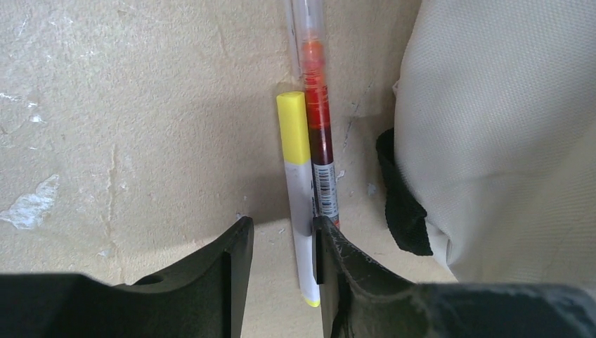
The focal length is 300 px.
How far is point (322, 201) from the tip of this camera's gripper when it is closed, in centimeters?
2.1

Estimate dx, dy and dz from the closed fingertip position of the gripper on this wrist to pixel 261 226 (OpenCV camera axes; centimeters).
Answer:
(-1.3, 0.3, 0.8)

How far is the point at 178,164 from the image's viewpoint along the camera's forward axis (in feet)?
0.436

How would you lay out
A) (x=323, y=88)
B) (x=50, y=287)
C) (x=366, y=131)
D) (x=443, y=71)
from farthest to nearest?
(x=366, y=131)
(x=323, y=88)
(x=443, y=71)
(x=50, y=287)

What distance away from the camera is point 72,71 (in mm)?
109

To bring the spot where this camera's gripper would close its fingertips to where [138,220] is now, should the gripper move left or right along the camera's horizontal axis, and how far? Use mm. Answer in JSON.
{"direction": "left", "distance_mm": 68}

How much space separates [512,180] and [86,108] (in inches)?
6.51

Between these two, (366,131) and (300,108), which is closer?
(300,108)

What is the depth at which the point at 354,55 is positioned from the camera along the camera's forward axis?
0.134 meters

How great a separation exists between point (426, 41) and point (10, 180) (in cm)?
16.7

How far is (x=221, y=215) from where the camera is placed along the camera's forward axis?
0.487 feet

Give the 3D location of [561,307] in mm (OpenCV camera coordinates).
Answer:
(27, 14, 32)

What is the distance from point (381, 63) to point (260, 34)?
57 mm

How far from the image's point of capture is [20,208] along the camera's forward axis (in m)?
0.123

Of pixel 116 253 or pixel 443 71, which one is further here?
pixel 116 253

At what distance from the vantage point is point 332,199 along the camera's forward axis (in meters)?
0.150

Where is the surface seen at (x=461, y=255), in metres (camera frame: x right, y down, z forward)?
(0.071, 0.038, 0.134)

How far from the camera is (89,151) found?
121 mm

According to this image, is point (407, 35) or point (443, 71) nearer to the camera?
point (443, 71)

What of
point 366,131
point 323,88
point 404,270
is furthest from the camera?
point 404,270

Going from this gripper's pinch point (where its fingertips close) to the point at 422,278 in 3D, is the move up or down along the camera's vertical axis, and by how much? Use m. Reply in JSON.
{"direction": "down", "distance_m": 0.048}

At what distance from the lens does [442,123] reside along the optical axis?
11.7 centimetres

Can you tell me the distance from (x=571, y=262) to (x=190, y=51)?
142mm

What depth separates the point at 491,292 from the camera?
0.107 ft

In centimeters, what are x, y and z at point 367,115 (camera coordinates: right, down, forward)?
(3.2, -2.7, 14.7)

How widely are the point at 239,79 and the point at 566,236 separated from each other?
124mm

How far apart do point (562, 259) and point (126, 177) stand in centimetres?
15.8
